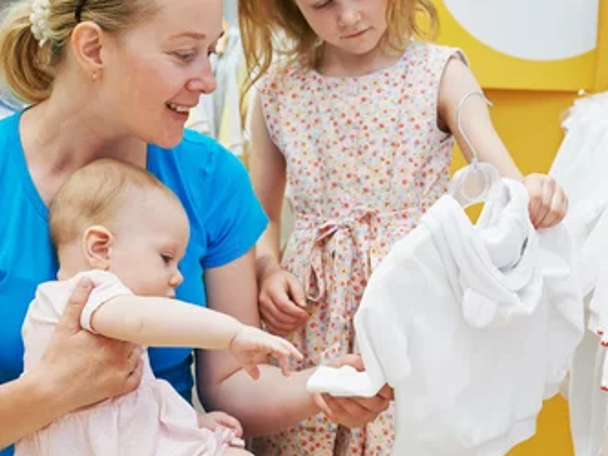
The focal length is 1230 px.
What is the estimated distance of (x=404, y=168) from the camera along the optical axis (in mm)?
2023

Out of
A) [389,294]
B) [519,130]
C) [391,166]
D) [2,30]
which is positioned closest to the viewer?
[389,294]

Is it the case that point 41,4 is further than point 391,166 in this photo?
No

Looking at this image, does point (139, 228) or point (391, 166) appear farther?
point (391, 166)

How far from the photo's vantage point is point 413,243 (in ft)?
4.71

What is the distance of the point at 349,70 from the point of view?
6.82ft

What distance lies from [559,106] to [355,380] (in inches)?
60.1

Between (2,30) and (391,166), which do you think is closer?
(2,30)

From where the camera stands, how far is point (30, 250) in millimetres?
1617

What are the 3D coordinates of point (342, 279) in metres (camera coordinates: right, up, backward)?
(0.06, -0.08, -1.97)

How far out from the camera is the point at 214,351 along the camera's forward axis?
180 centimetres

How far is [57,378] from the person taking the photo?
1483 mm

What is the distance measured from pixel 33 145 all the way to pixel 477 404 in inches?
27.1

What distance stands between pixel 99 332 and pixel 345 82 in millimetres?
743

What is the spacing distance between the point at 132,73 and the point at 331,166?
548mm

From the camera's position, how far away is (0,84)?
1.77m

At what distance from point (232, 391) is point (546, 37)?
1362 millimetres

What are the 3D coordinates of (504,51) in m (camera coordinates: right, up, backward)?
(0.46, 0.40, -2.78)

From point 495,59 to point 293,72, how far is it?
816 millimetres

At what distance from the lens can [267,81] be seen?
2.14 meters

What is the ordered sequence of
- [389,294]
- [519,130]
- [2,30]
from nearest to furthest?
[389,294] → [2,30] → [519,130]

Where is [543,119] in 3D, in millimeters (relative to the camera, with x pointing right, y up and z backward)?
(554, 251, -2823)

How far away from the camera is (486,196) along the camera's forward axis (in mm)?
1601
